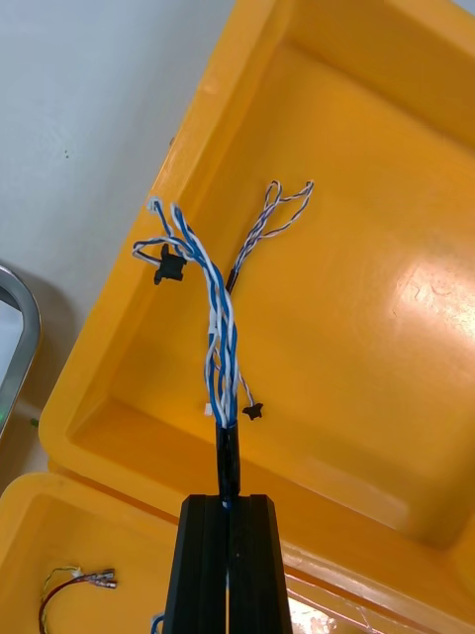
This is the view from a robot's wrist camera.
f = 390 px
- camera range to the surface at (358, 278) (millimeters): 269
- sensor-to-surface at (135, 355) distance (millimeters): 275
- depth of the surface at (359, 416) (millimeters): 288
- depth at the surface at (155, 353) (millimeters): 275
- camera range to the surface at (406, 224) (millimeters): 264
